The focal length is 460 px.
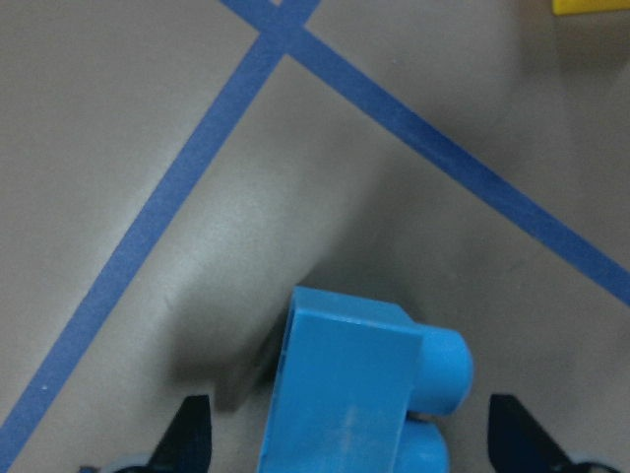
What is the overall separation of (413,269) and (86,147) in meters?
0.12

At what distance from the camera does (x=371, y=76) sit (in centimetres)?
15.0

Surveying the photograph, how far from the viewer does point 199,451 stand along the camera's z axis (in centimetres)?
12.4

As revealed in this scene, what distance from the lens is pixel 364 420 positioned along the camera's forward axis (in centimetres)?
12.8

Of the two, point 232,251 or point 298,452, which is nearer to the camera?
point 298,452

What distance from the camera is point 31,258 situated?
0.500 feet

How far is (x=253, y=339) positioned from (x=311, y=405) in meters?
0.04

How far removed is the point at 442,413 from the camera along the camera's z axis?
0.15 metres

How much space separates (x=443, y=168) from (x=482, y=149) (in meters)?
0.01

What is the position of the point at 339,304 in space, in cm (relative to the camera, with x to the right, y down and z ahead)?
(0.5, 2.1, 13.7)

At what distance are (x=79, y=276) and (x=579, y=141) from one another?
0.575 ft

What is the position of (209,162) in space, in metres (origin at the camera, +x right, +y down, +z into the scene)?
(-0.037, -0.024, 0.152)

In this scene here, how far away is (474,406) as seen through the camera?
0.544ft

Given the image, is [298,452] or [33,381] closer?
[298,452]

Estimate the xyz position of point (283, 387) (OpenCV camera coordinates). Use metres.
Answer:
(-0.011, 0.041, 0.125)

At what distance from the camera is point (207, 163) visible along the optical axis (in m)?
0.15

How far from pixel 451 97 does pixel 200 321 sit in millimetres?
114

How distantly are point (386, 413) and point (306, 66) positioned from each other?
108mm

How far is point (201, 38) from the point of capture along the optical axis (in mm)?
146

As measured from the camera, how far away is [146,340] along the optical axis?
159mm
